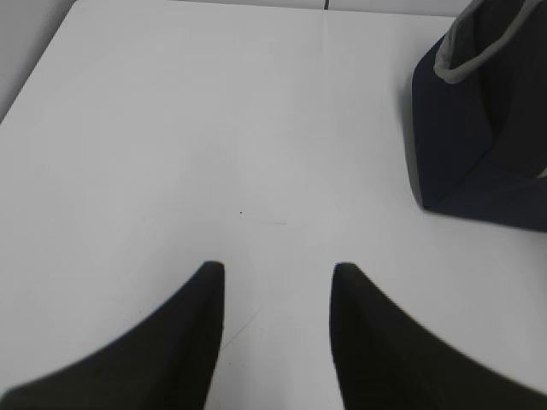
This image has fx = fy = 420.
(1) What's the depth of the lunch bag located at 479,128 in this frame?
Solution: 36.9 centimetres.
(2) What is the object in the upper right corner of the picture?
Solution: It is a dark fabric item that looks like a bag or bin, with a grey strap.
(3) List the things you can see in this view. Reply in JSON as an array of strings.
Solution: ["white tabletop", "dark fabric item with a grey strap", "two black gripper fingers"]
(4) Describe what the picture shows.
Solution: Two black gripper fingers reach over a mostly bare white surface with a few faint marks, and a dark fabric item with a grey strap sits at the right edge.
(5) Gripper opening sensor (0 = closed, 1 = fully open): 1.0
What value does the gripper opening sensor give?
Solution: The gripper opening sensor reads 1.0.
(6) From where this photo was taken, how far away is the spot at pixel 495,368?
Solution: 34.5 centimetres.
